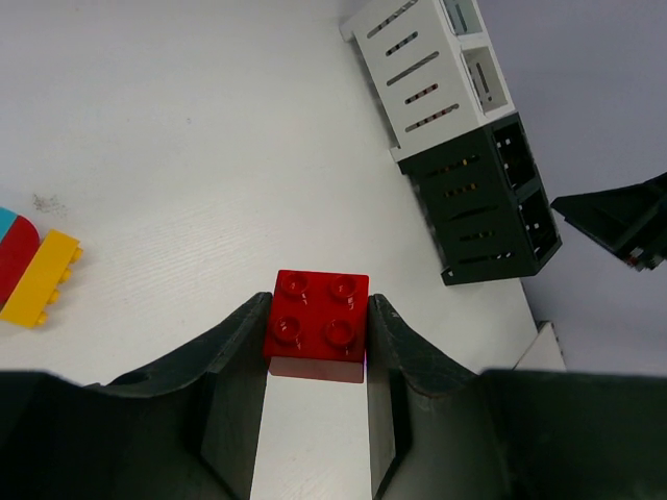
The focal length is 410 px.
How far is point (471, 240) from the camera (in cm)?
52.0
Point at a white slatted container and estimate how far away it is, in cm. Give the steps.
Pixel: (429, 56)
Endpoints: (375, 84), (488, 37)
Size in pixels = sqrt((488 - 375)^2 + (84 - 37)^2) = 122 px
Actual size: about 14.4 cm
Distance from the camera = focal length * actual size / size in pixels = 410 * 14.4 / 122 = 48.4 cm
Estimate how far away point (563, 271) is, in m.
0.721
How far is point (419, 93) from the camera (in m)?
0.488
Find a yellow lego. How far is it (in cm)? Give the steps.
Pixel: (58, 250)
Endpoints: (18, 324), (70, 238)
Size in pixels = sqrt((70 - 18)^2 + (324 - 238)^2) = 100 px
Actual size: about 6.1 cm
Distance from the camera = focal length * actual size / size in pixels = 410 * 6.1 / 100 = 25.0 cm
